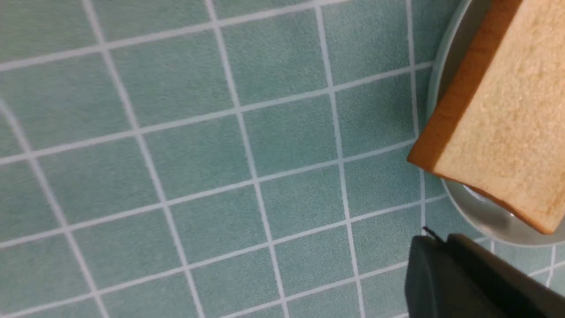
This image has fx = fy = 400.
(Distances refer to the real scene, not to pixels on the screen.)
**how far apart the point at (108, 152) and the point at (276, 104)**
It's about 8.3cm.

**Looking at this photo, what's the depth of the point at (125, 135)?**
Around 18.7cm.

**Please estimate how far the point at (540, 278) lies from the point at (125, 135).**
Roughly 30.4cm.

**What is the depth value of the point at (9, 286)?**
It's roughly 19.4cm from the lens.

